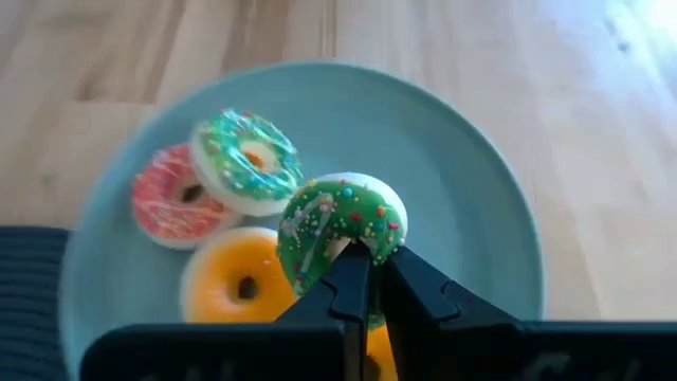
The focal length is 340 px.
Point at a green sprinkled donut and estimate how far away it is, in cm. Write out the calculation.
Pixel: (346, 206)
Edge pixels: (277, 248), (401, 201)
Apparent size = sqrt((401 - 277)**2 + (248 - 201)**2) = 133 px
True size ~ 3.9 cm
Distance = focal length * true size / apparent size = 340 * 3.9 / 133 = 10.0 cm
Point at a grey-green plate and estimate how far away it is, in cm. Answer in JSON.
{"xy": [365, 125], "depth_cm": 17.7}
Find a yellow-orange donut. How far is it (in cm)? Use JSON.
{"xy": [236, 258], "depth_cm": 12.5}
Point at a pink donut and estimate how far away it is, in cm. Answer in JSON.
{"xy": [180, 216], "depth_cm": 13.6}
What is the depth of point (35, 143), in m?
0.173
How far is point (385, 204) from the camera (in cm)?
9.5
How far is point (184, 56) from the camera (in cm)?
20.5
